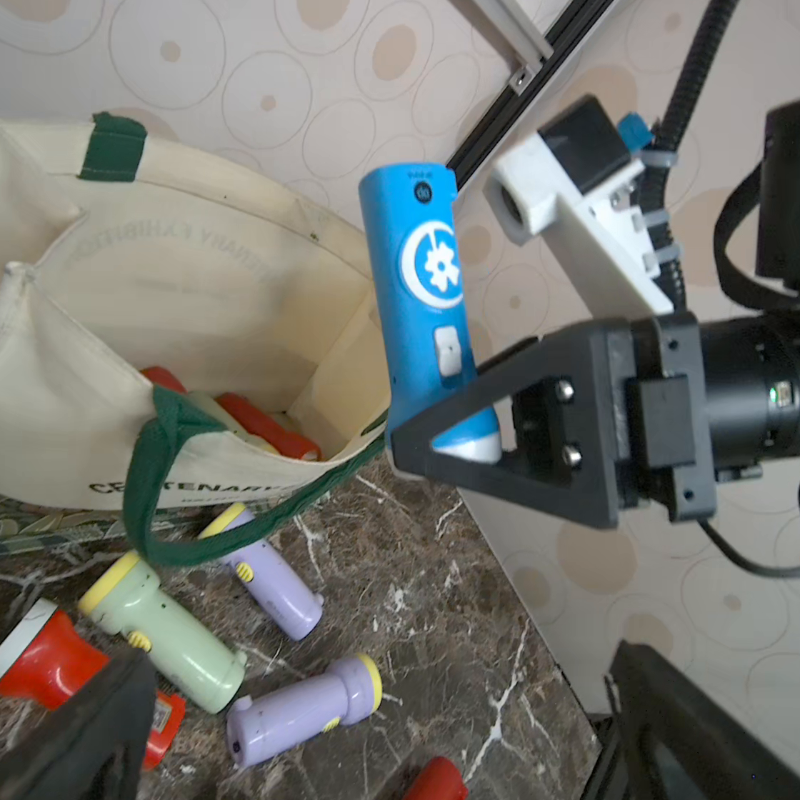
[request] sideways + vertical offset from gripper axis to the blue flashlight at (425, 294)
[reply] 0.7 in right; 1.5 in up
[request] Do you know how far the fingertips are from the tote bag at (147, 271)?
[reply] 14.3 in
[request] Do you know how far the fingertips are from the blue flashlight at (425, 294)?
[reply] 5.0 in
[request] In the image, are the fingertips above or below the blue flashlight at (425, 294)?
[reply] below
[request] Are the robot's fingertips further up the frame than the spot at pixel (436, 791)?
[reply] yes
